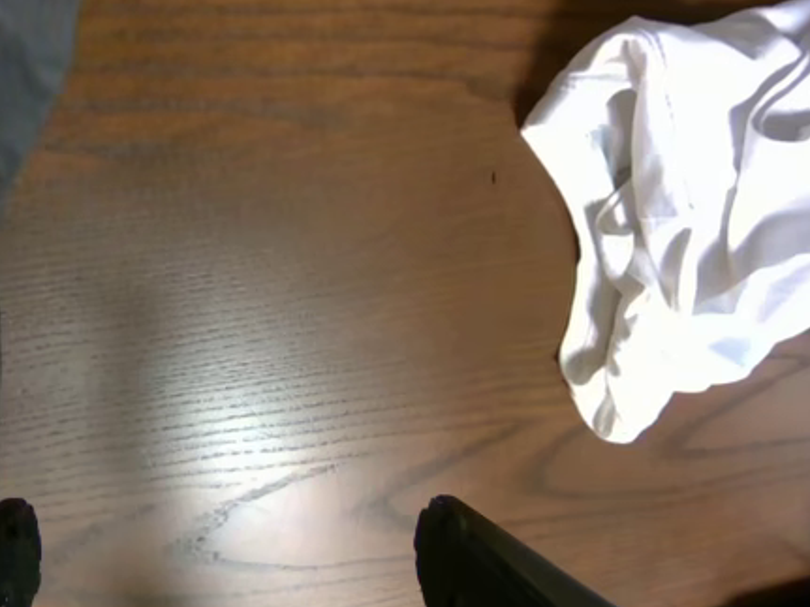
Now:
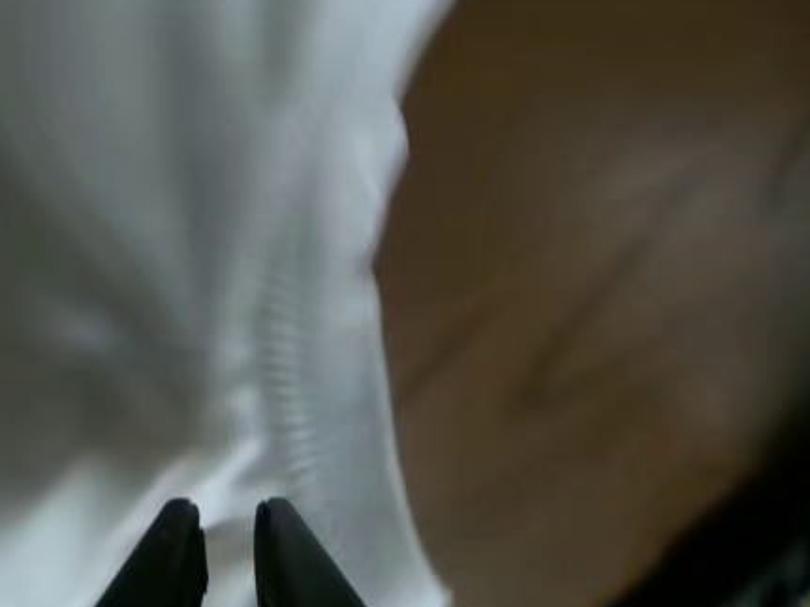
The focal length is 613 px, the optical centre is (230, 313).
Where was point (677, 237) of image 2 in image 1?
[798, 398]
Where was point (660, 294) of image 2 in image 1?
[777, 428]
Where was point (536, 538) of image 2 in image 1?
[650, 550]
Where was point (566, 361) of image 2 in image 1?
[704, 445]
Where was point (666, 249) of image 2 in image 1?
[789, 402]
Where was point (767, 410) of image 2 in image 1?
out of view
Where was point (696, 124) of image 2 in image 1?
out of view
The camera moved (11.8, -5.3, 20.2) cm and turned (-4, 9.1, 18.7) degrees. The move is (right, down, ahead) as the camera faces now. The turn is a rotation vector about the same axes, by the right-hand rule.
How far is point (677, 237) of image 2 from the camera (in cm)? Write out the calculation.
Same point in image 1: (798, 398)
Lens distortion: too large to triangulate
Depth by eye ~ 23.0 cm
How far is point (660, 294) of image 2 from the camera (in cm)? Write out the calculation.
Same point in image 1: (777, 428)
Lens distortion: too large to triangulate
Depth by eye ~ 23.7 cm
